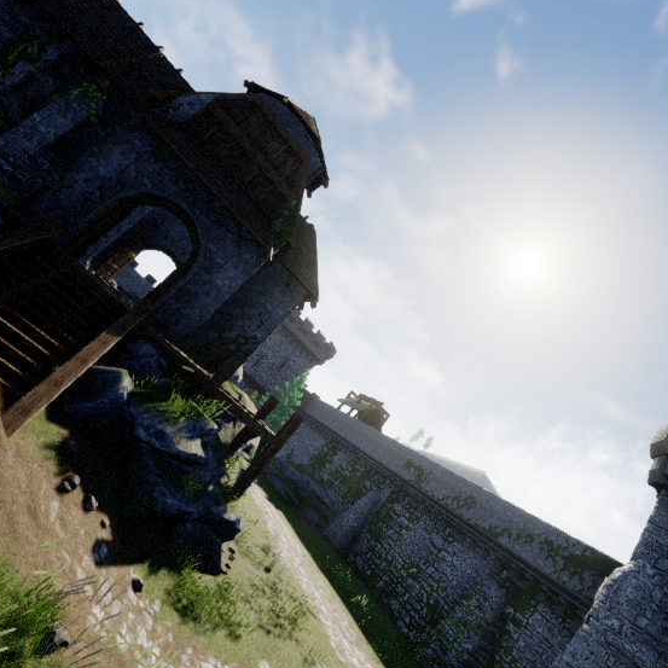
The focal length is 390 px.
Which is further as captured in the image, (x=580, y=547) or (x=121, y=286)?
(x=121, y=286)

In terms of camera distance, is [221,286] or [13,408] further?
[221,286]

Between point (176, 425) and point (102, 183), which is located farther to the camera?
point (102, 183)

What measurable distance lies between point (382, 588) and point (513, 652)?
994 centimetres

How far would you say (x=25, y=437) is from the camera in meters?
6.83

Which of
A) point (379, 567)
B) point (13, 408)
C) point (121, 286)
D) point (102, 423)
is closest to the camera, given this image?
point (13, 408)

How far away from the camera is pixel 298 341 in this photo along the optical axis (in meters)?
53.1

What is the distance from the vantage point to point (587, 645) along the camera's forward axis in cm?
1532

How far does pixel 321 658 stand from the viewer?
479 inches

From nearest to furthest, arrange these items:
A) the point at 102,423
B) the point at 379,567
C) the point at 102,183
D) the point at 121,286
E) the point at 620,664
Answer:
the point at 102,423
the point at 102,183
the point at 620,664
the point at 379,567
the point at 121,286

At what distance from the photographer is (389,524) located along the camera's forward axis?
31.5 meters

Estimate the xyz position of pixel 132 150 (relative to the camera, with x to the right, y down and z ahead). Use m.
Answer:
(-6.83, -6.25, 13.22)

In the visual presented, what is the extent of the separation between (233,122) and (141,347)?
9.12 m

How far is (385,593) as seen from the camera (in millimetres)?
27465

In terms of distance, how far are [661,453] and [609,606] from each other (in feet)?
24.4

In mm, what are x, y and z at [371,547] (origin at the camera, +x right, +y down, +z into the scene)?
(3013, 16936, 31133)

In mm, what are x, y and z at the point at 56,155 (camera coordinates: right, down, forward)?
(-10499, -6799, 14877)

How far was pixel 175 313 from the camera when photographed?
1409cm

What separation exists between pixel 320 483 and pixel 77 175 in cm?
3094

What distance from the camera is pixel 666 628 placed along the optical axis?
1463 cm

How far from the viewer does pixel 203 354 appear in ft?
57.3

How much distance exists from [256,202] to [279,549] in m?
16.1

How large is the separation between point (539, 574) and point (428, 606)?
24.8 feet
